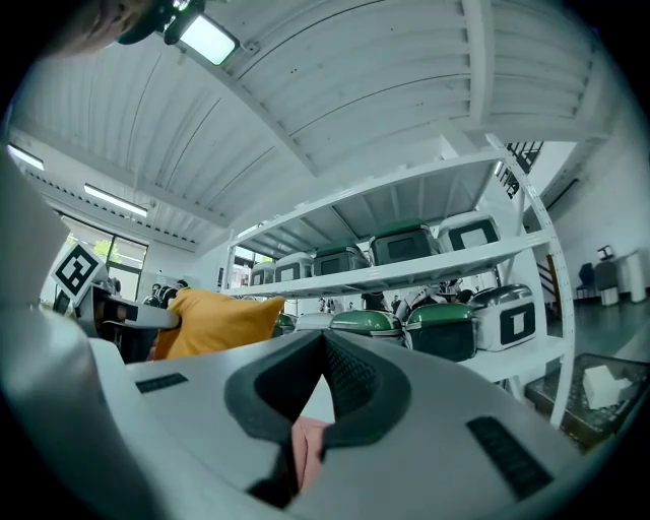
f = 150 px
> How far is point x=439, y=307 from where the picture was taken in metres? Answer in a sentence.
I'd say 0.53 metres.
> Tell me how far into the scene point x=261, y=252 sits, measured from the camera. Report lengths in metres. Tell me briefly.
1.47 metres or so.
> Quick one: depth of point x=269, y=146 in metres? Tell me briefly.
1.37 metres.
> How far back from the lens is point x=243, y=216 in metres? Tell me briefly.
Roughly 2.41 metres.
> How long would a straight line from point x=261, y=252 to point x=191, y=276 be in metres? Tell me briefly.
Close to 3.35 metres.
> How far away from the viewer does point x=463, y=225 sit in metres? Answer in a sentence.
The camera is 0.57 metres from point x=463, y=225.
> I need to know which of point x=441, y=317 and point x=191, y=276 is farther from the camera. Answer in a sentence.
Point x=191, y=276, it's more distant.
